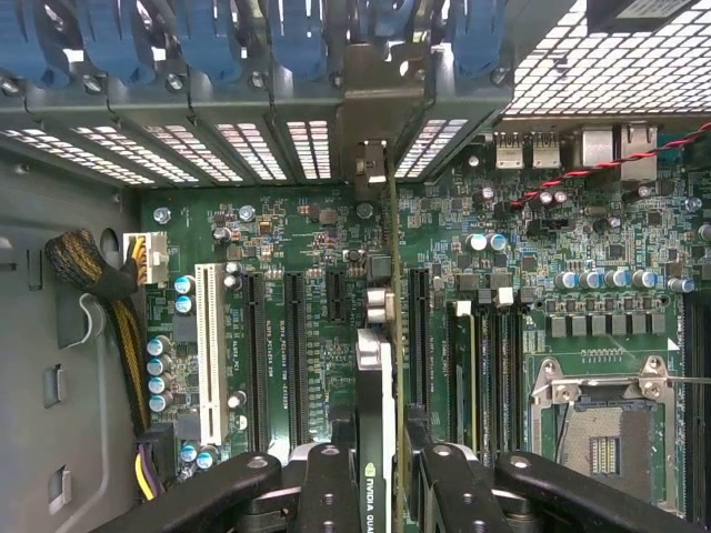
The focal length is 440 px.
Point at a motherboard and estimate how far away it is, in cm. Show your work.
Position in the image: (544, 304)
Edge pixels: (147, 315), (683, 334)
Apparent size = √((683 - 147)² + (334 - 315)²) = 536 px
Actual size ≈ 27.6 cm
Distance from the camera = focal length × actual size / apparent size = 440 × 27.6 / 536 = 22.7 cm
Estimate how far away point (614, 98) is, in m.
0.169
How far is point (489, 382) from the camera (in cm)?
22.1
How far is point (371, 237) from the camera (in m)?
0.220
